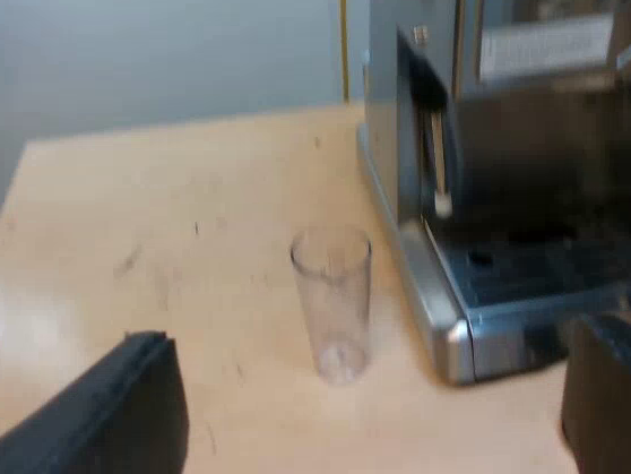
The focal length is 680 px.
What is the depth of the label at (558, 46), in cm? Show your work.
True span: about 6.8 cm
Edges: (481, 55), (610, 40)
Apparent span = sqrt((610 - 481)^2 + (55 - 40)^2) = 130 px
Distance from the camera = focal length * true span / apparent span = 680 * 6.8 / 130 = 35.6 cm
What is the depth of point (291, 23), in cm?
115.2
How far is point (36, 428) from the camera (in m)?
0.084
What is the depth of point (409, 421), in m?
0.464
